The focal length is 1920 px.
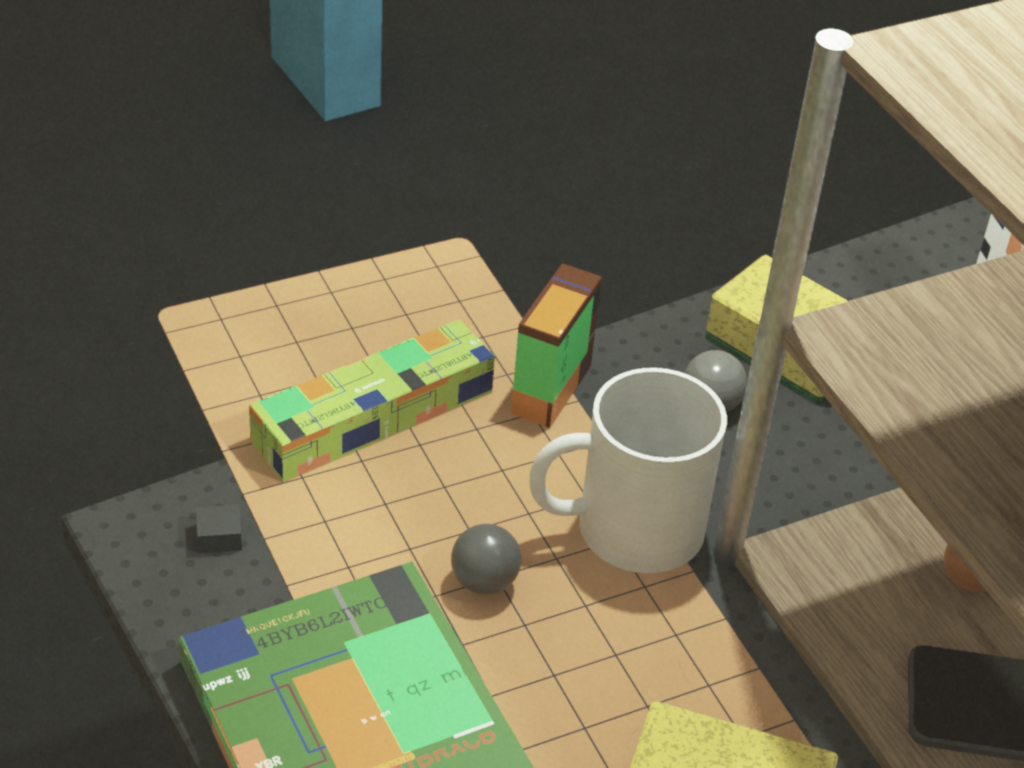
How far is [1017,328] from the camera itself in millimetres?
1079

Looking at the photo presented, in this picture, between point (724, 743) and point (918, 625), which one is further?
point (918, 625)

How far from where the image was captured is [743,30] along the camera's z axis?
2874mm

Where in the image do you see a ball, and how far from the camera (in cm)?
[720, 376], 126.6 cm

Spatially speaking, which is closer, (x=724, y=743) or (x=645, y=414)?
(x=724, y=743)

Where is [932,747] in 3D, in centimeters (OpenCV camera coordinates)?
(23.9, 20.6, 109.2)

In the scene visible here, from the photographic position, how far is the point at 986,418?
102.4 cm

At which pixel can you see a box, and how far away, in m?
[555,345], 1.225 m

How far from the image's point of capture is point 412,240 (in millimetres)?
2468

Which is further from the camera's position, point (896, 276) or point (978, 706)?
point (896, 276)

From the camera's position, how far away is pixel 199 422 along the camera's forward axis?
86.83 inches

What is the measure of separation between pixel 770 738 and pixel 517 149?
1.643 metres

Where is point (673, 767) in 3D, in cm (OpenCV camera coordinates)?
(8.8, 21.0, 105.2)

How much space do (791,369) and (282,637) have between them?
41.0 cm

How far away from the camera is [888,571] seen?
118.9cm

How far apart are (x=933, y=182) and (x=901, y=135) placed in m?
0.110

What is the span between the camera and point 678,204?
2.557 metres

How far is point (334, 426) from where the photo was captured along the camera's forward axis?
48.02 inches

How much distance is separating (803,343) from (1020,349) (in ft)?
0.399
